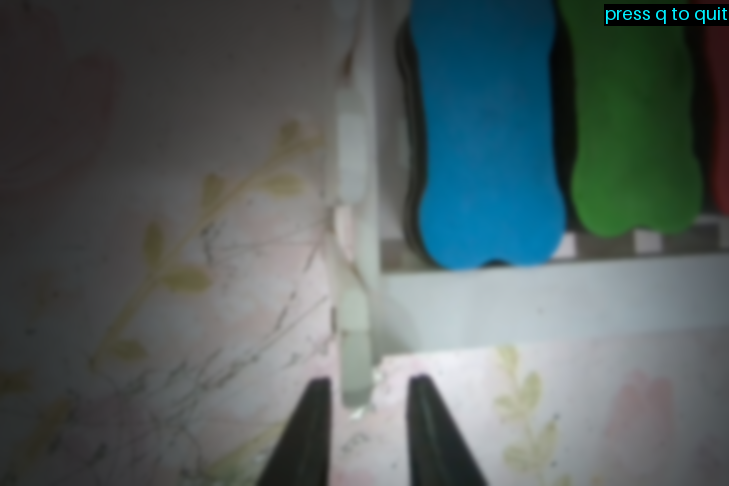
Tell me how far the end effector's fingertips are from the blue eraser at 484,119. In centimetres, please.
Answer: 7.3 cm
